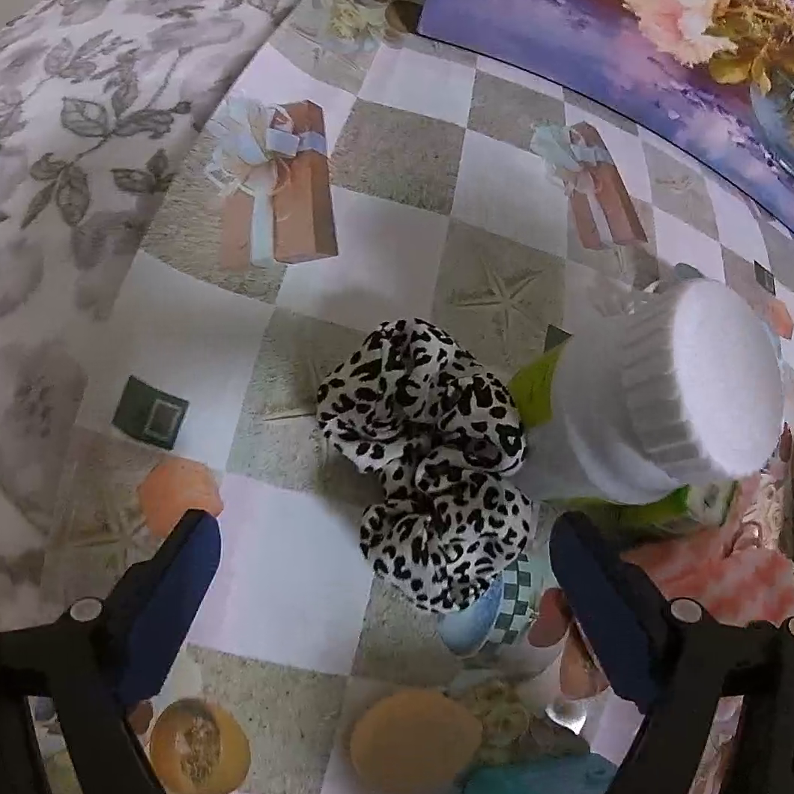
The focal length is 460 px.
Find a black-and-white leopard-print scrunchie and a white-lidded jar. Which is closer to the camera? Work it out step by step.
Black-and-white leopard-print scrunchie: pixel (410, 409), depth ≈ 14.3 cm
White-lidded jar: pixel (664, 395), depth ≈ 8.6 cm
Comparison: 8.6 < 14.3
Answer: white-lidded jar
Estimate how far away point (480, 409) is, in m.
0.138
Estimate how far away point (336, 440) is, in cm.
15.2
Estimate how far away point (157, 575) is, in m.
0.079
